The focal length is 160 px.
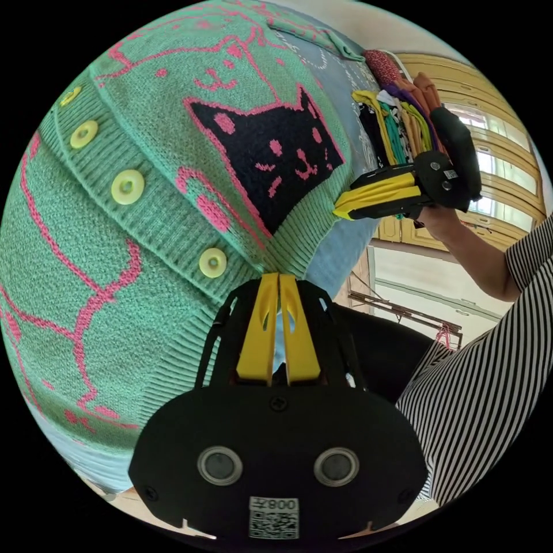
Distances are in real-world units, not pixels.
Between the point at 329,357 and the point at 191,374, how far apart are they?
0.138 metres

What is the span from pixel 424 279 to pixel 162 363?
7.586ft

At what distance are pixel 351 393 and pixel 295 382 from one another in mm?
24

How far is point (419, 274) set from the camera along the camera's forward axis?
1504 millimetres

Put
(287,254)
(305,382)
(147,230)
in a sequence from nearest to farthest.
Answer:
(305,382) → (147,230) → (287,254)

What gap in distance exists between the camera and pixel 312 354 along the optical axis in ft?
0.229

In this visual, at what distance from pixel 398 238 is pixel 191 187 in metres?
2.034

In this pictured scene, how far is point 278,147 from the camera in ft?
0.405

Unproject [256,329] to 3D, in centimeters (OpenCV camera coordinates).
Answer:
(-1.2, 2.4, 8.1)

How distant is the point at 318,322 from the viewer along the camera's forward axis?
8.4 centimetres

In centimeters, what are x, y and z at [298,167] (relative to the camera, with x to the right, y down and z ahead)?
(2.0, -11.9, 14.4)

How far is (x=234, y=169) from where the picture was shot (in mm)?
108

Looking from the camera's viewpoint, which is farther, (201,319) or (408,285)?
(408,285)

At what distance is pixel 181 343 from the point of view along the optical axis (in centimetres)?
12.0

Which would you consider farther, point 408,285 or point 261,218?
point 408,285

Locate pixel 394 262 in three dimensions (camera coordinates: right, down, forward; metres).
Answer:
(1.417, -0.240, 1.678)

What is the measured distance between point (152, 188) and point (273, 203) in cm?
10.2

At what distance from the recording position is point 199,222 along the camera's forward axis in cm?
10.7

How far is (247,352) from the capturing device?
71 mm

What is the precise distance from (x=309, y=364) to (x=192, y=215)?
11.9 centimetres

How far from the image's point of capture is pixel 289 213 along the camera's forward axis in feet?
0.503

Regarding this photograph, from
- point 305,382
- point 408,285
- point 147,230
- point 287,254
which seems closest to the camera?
point 305,382

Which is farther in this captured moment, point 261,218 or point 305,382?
point 261,218
